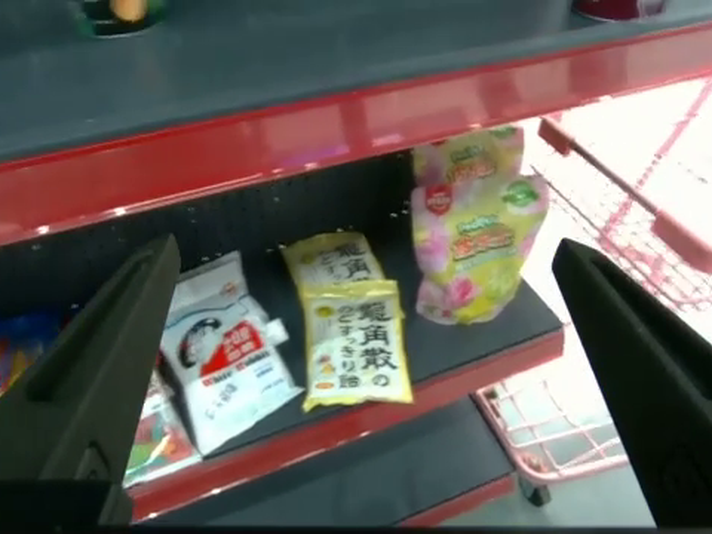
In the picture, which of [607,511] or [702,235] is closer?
[702,235]

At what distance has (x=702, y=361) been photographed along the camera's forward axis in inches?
3.59

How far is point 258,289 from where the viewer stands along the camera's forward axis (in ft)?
2.322

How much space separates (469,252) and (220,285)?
0.328 metres

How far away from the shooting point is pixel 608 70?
0.355m

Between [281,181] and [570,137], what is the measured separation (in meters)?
0.381

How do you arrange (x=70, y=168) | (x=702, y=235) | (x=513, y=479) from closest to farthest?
(x=70, y=168)
(x=702, y=235)
(x=513, y=479)

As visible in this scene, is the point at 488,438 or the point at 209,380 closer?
the point at 209,380

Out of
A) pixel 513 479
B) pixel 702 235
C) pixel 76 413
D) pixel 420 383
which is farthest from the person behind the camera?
pixel 513 479

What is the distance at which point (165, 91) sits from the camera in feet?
0.944

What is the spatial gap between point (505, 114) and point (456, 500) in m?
0.783

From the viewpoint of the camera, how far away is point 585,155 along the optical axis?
24.31 inches

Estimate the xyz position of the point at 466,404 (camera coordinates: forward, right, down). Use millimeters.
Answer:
(1011, 225, 284)

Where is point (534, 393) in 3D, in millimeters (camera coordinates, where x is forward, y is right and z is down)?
(1067, 383, 275)

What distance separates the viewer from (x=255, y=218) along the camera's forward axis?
0.698 meters

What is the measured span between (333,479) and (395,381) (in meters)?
0.414

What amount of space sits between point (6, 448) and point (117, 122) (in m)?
0.235

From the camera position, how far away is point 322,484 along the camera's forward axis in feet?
2.937

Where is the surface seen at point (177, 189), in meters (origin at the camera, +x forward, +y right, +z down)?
(0.272, -0.102, -0.044)

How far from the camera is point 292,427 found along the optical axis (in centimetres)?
56.8

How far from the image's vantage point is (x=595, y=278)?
112 millimetres

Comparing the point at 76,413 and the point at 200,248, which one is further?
the point at 200,248

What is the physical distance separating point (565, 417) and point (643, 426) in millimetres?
1054
